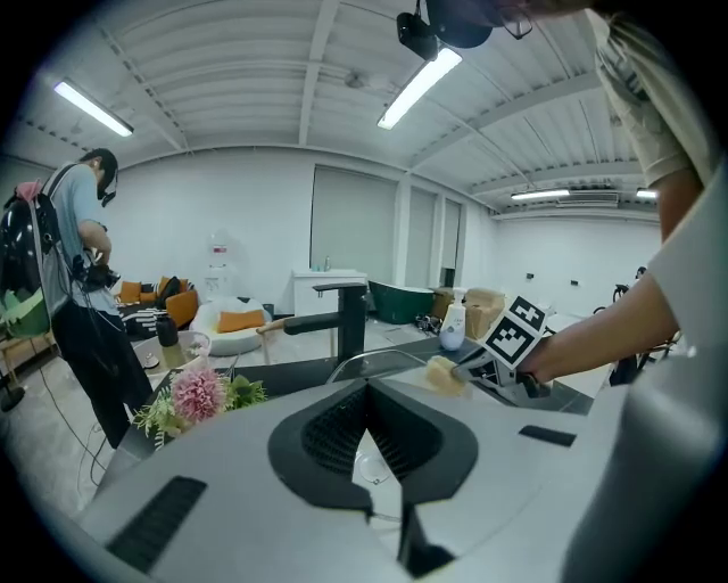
point (408, 159) vs point (264, 186) closest ... point (264, 186)
point (403, 200) camera range ... 2.93 m
dist point (264, 186) to point (272, 146) ... 0.61 m
point (477, 260) camera distance ... 3.97 m
point (272, 146) depth estimate ... 1.87 m
depth to point (272, 309) ... 2.36 m
